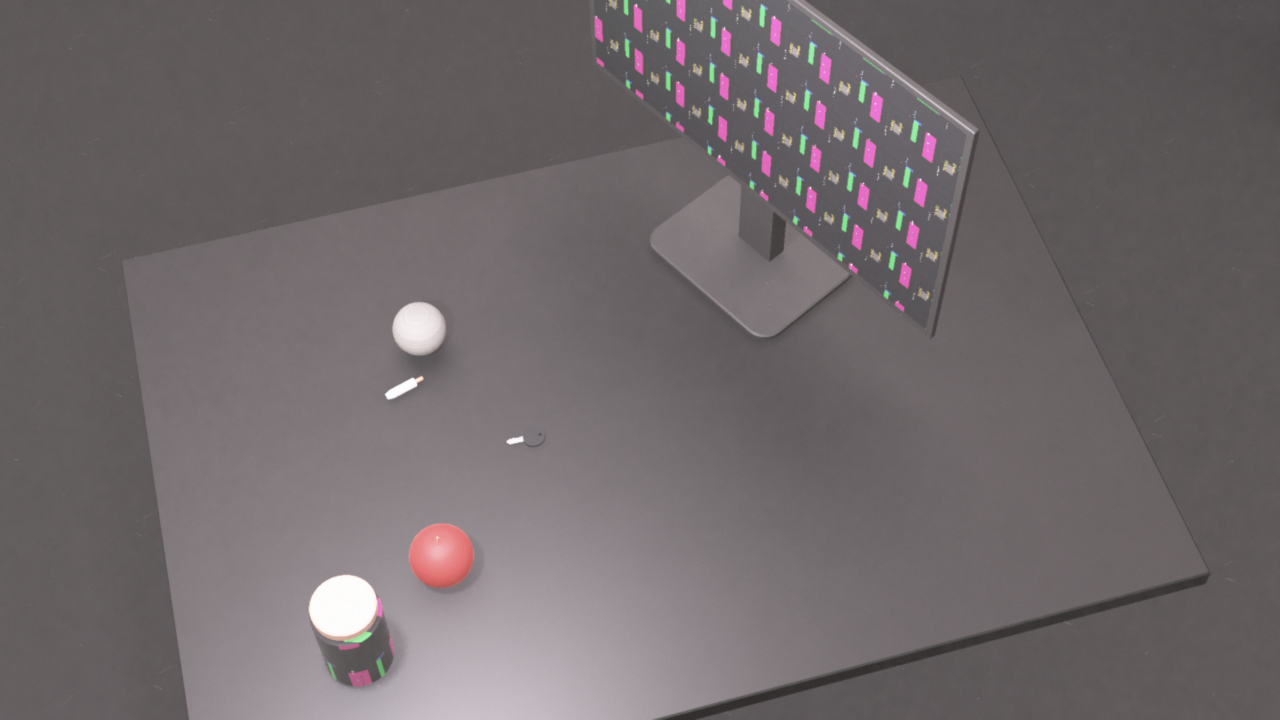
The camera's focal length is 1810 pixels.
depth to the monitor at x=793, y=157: 6.7 ft.
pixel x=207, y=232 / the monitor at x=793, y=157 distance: 5.6 ft.
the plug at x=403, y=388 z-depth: 7.1 ft.
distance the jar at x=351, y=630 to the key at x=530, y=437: 1.2 ft.
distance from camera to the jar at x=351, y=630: 6.1 ft.
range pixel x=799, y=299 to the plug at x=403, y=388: 1.6 ft.
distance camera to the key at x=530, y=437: 7.0 ft.
